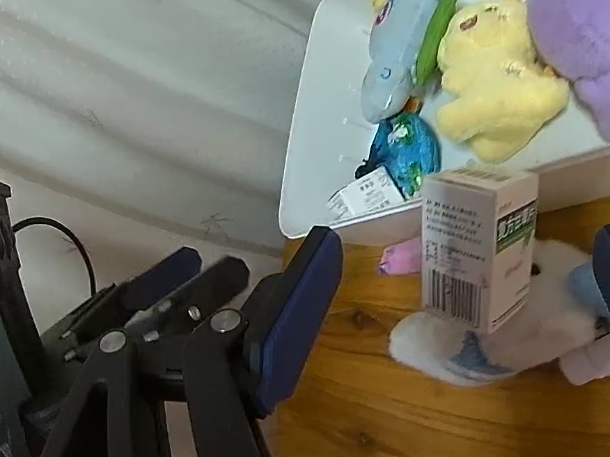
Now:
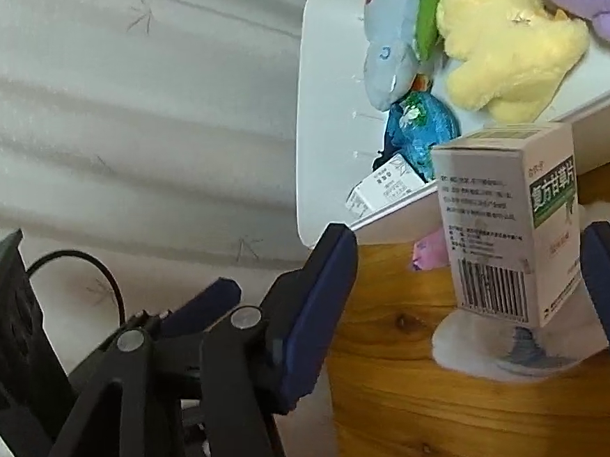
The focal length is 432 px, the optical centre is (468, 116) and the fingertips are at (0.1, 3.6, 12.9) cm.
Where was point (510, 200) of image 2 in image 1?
[480, 228]
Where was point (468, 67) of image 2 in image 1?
[459, 104]
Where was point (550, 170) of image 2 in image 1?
[516, 210]
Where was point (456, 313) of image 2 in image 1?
[417, 314]
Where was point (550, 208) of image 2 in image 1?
[511, 239]
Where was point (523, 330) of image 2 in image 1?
[471, 336]
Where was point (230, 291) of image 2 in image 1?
[191, 260]
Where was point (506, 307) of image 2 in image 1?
[462, 313]
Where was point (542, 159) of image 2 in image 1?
[511, 200]
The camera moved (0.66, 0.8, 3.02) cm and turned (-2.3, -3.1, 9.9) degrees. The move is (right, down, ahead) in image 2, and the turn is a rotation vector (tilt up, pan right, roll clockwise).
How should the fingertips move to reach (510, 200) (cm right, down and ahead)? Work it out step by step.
Match in image 1: (480, 228)
Lens distortion: small
With the camera's turn undone = (480, 228) rotated by (2.3, 3.1, -9.9) degrees = (521, 204)
Disparity in x = 521 − 510 = 11 px
Pixels from centre = 521 − 468 = 53 px
Depth = (focal length × move right − pixels from centre × move ahead) / disparity = (432 × 0.66 − 53 × 3.02) / 11 = (285.12 − 160.06) / 11 = 125.06 / 11 = 11.4 cm
Right of the camera = (x − centre x) × depth / focal length = (510 − 468) × 11.4 / 432 = 1.1 cm
Down from the camera = (y − centre y) × depth / focal length = (200 − 116) × 11.4 / 432 = 2.2 cm
Offset = (right, down, depth) − fingertips = (1.1, 2.2, 11.4) − (0.1, 3.6, 12.9) = (1.0, -1.4, -1.5) cm
Between the fingers? maybe
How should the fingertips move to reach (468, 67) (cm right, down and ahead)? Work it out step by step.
Match in image 1: (459, 104)
Lens distortion: small
With the camera's turn undone = (459, 104) rotated by (2.3, 3.1, -9.9) degrees = (479, 86)
Disparity in y = 86 − 67 = 19 px
Pixels from centre = 86 − 116 = -30 px
Depth = (focal length × move down − pixels from centre × move ahead) / disparity = (432 × 0.8 − (-30) × 3.02) / 19 = (345.6 − (-90.6)) / 19 = 436.2 / 19 = 23.0 cm
Right of the camera = (x − centre x) × depth / focal length = (468 − 468) × 23.0 / 432 = 0.0 cm
Down from the camera = (y − centre y) × depth / focal length = (67 − 116) × 23.0 / 432 = -2.6 cm
Offset = (right, down, depth) − fingertips = (0.0, -2.6, 23.0) − (0.1, 3.6, 12.9) = (-0.1, -6.2, 10.1) cm
Between the fingers? no
